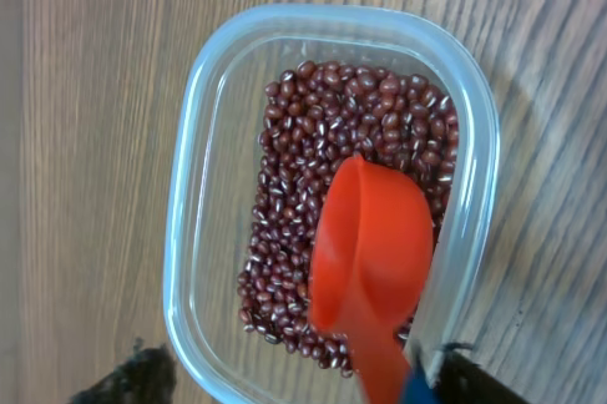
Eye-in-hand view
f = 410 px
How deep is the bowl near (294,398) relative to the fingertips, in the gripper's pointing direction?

Estimated 5.3 centimetres.

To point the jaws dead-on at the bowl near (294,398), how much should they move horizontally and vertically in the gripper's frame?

It's 0.6 centimetres to the left and 6.7 centimetres down in the gripper's frame.

